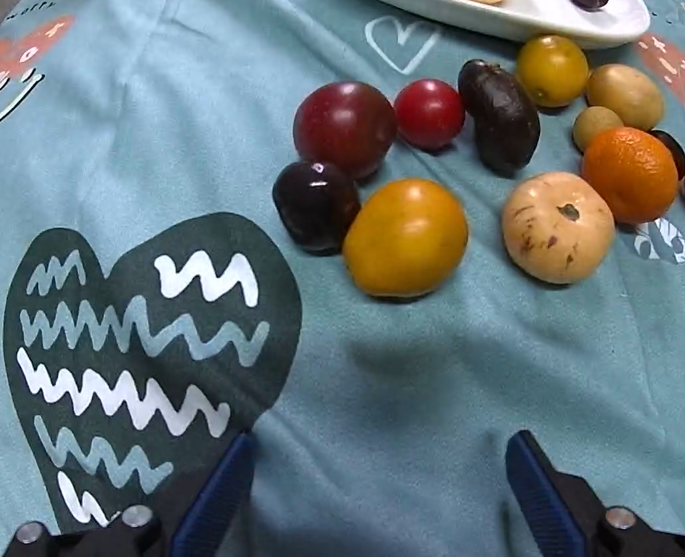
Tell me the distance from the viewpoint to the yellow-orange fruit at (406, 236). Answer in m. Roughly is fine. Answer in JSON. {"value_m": 0.12}
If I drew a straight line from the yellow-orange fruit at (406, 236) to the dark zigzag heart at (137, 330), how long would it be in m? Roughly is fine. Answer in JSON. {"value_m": 0.10}
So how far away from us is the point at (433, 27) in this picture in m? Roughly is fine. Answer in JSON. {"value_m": 0.20}
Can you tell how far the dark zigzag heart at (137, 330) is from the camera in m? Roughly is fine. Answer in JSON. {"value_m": 0.13}
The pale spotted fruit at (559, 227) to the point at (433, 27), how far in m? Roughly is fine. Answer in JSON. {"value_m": 0.15}
